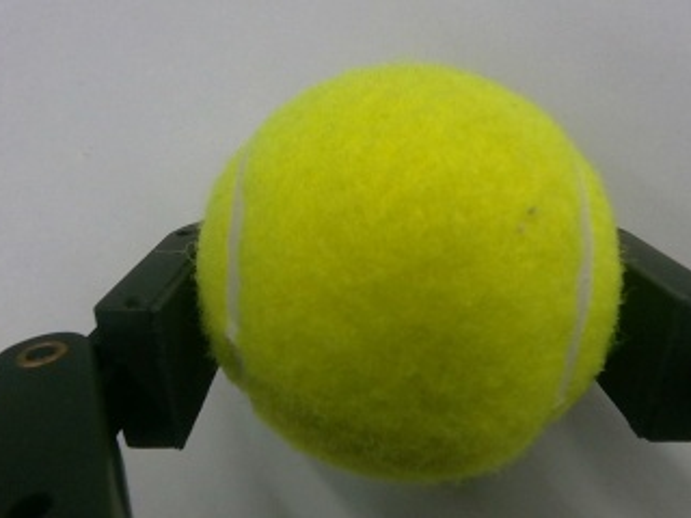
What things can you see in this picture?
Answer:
A tennis ball and black gripper fingers
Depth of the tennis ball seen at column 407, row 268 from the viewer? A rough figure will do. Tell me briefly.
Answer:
Estimated at 6 centimeters.
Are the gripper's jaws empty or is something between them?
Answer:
The jaws have a fuzzy yellow ball between them.
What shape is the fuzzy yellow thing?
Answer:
Round, like a sphere
